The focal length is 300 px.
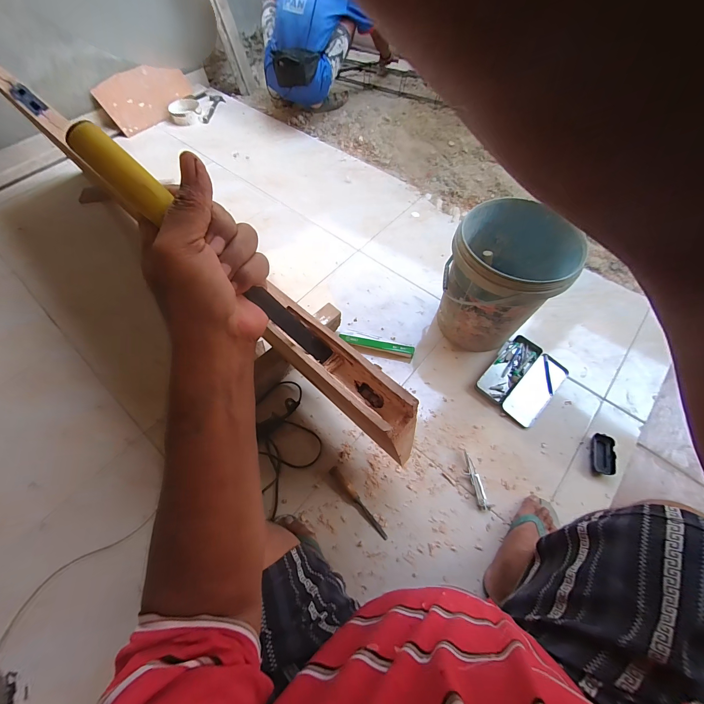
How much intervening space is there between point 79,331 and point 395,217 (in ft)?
4.448

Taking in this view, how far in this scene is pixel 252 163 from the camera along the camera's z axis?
1.555 meters

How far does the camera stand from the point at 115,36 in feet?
5.057

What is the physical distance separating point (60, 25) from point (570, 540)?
2.618 metres

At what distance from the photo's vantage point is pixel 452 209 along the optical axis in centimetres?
136.7

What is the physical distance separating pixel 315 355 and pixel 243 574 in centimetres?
20.4

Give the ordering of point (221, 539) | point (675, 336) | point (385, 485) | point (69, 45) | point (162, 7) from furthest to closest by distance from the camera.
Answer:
1. point (162, 7)
2. point (69, 45)
3. point (385, 485)
4. point (221, 539)
5. point (675, 336)

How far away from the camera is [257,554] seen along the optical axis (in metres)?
0.283

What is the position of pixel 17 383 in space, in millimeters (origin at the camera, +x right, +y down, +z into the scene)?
(-1268, 118, 1146)

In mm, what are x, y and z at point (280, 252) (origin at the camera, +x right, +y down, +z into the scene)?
(-292, -409, 1242)

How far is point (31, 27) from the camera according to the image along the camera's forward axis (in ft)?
4.417

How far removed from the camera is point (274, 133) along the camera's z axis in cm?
169.9

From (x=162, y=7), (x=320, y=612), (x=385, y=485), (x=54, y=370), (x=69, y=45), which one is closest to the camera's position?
(x=320, y=612)

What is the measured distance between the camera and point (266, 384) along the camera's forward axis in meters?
0.890

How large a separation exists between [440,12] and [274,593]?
83.6 centimetres

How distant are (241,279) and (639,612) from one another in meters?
0.542

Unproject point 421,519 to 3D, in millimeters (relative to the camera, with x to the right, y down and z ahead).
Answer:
(181, 439, 792)

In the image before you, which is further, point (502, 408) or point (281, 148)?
point (281, 148)

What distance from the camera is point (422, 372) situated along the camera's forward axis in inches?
39.81

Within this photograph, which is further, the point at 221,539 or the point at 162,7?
the point at 162,7

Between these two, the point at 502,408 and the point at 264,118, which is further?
the point at 264,118

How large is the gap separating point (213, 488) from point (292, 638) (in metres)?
0.249

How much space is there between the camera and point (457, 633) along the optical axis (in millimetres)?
296
